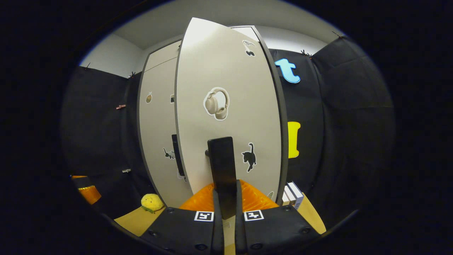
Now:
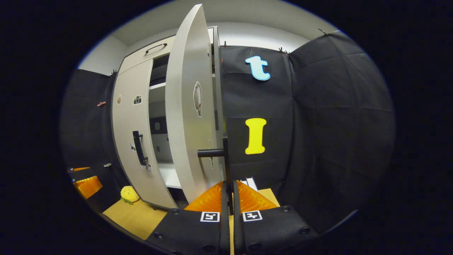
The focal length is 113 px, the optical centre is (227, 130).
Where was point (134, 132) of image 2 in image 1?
[173, 136]
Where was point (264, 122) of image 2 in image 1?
[299, 125]
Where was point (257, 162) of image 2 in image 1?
[293, 165]
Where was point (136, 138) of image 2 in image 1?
[175, 143]
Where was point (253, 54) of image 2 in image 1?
[279, 57]
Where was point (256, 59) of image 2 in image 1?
[284, 62]
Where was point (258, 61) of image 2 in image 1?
[286, 64]
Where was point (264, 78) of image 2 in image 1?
[295, 81]
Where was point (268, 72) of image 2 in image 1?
[297, 75]
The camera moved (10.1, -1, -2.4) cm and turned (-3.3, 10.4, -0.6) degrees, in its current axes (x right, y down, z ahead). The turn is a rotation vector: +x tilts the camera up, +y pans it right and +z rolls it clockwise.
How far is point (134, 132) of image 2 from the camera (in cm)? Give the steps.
Match in image 1: (173, 136)
Lens distortion: too large to triangulate
Depth by eye ~ 25.4 cm
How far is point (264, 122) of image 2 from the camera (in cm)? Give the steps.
Match in image 1: (299, 125)
Lens distortion: too large to triangulate
Depth by eye ~ 79.4 cm
